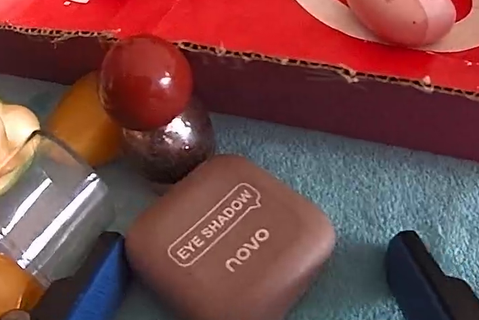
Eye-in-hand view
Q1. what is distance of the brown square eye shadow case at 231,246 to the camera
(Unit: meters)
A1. About 0.103 m.

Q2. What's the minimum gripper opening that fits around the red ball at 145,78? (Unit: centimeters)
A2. About 2.5 cm.

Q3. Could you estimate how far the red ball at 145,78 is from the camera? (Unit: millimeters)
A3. About 102 mm.

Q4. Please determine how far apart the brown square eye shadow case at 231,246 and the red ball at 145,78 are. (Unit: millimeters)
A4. About 48 mm.

